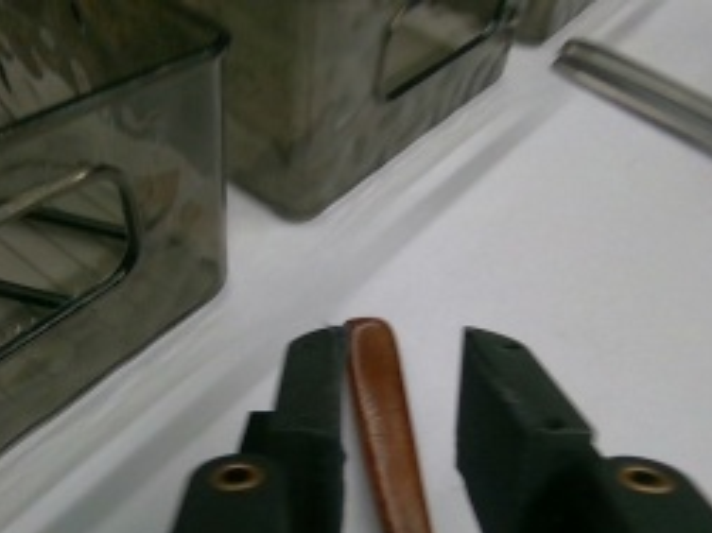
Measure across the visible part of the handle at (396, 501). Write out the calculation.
True span: about 1.1 cm
Edges: (378, 505), (423, 496)
Span in pixels = sqrt((423 - 378)^2 + (505 - 496)^2) = 46 px
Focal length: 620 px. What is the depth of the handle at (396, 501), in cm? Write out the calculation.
Distance from the camera = focal length * true span / span in pixels = 620 * 1.1 / 46 = 14.8 cm
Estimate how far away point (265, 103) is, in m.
0.183
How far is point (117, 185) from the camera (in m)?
0.132
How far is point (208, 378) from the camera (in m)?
0.172
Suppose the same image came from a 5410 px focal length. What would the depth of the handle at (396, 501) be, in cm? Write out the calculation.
Distance from the camera = focal length * true span / span in pixels = 5410 * 1.1 / 46 = 129.4 cm
